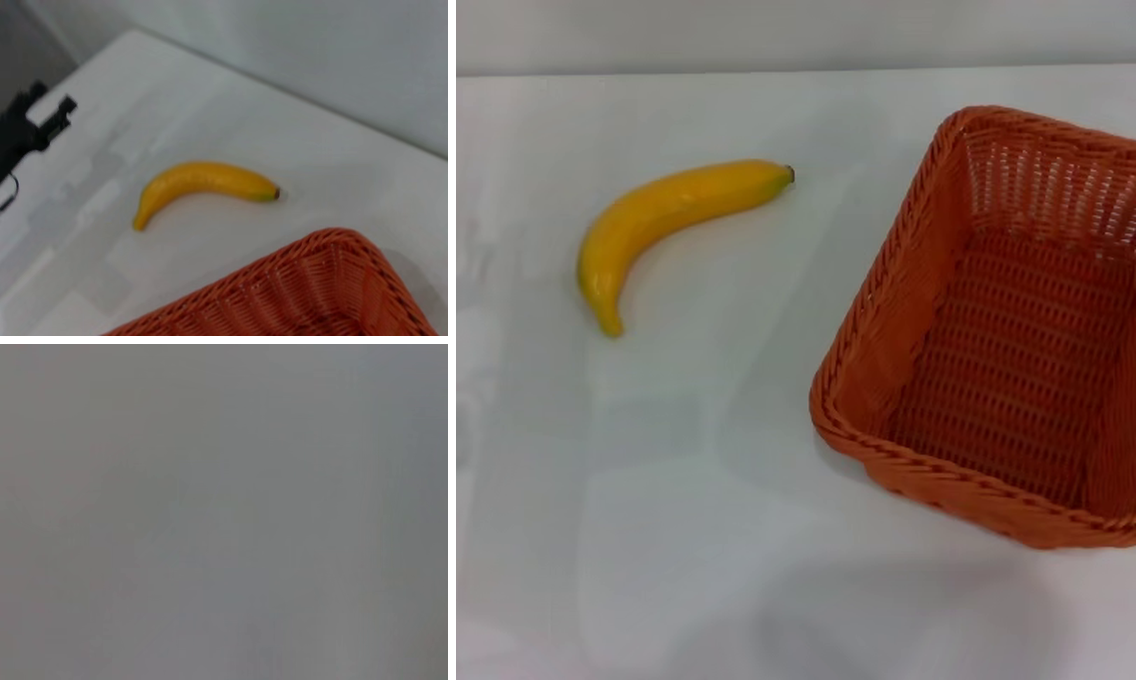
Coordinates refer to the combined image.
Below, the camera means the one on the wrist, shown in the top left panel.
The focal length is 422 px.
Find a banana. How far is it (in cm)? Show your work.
Position in the image: (204, 185)
Endpoints: (139, 201), (261, 175)
Size in pixels = sqrt((261 - 139)**2 + (201 - 175)**2) = 125 px
Physical size ~ 15.4 cm
Distance from the camera = focal length * physical size / size in pixels = 422 * 15.4 / 125 = 52.0 cm
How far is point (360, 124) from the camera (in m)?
0.514
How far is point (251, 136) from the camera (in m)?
0.560
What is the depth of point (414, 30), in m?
0.365
